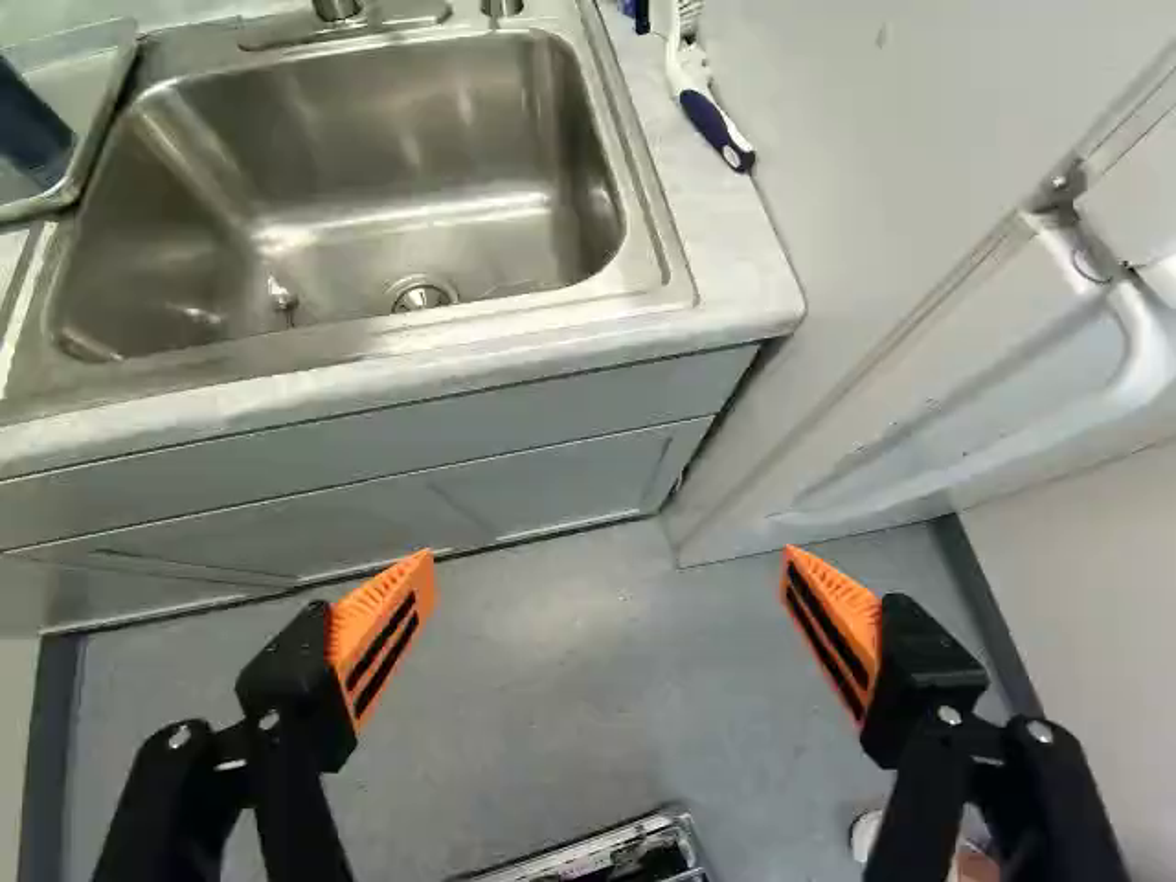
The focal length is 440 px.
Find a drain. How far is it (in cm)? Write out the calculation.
Location: (418, 293)
Edge pixels: (389, 297), (450, 286)
Apparent size = sqrt((450 - 389)**2 + (297 - 286)**2) = 62 px
Real size ~ 9.0 cm
Depth = focal length * real size / apparent size = 440 * 9.0 / 62 = 63.9 cm
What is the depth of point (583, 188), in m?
0.584
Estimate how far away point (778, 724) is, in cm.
104.7
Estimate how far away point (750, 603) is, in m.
1.141
